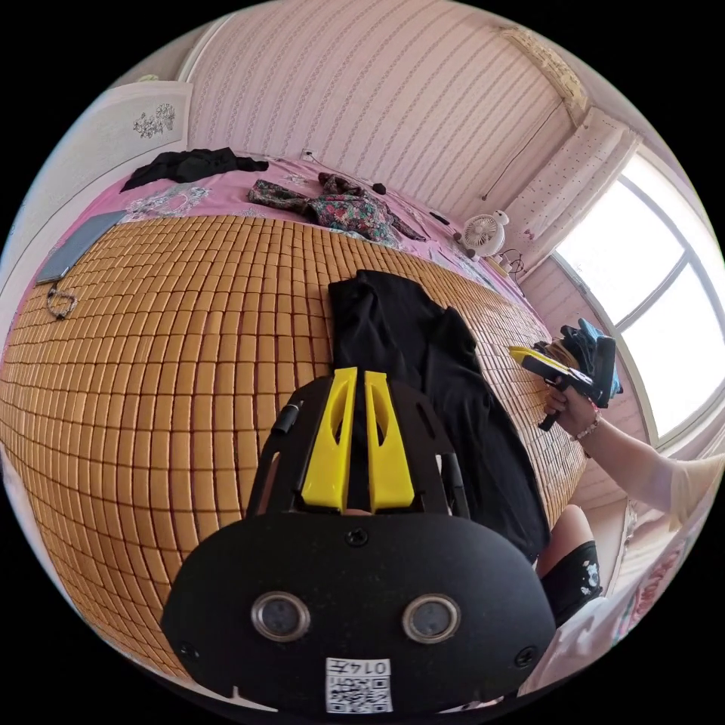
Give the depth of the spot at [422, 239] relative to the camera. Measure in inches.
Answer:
around 30.7 in
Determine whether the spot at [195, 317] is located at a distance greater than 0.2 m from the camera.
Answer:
yes
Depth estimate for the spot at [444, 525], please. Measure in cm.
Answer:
around 4.7 cm
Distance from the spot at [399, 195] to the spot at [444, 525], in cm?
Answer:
around 172.6 cm
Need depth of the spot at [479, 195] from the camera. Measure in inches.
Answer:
around 56.1 in
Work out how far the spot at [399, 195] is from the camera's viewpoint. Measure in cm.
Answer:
around 120.0 cm
